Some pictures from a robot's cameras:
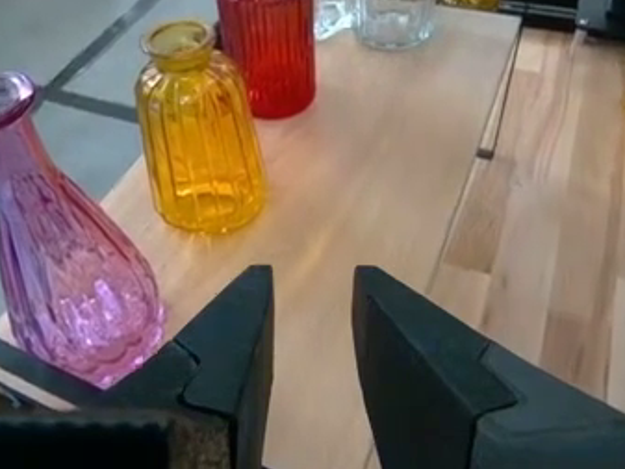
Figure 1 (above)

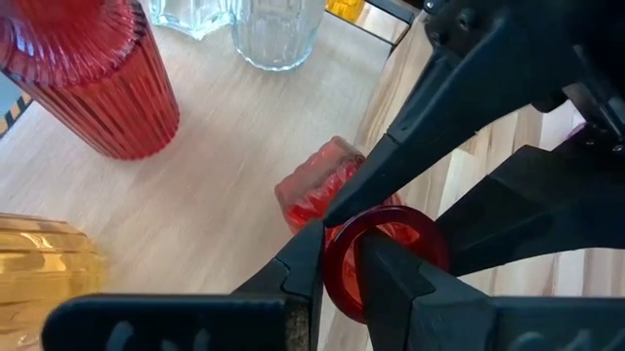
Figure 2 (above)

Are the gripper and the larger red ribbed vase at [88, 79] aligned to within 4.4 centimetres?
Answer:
Nope.
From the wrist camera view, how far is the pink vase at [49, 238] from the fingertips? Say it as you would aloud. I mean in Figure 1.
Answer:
Fifteen centimetres.
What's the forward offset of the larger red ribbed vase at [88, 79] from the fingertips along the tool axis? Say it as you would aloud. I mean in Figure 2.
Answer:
Three centimetres.
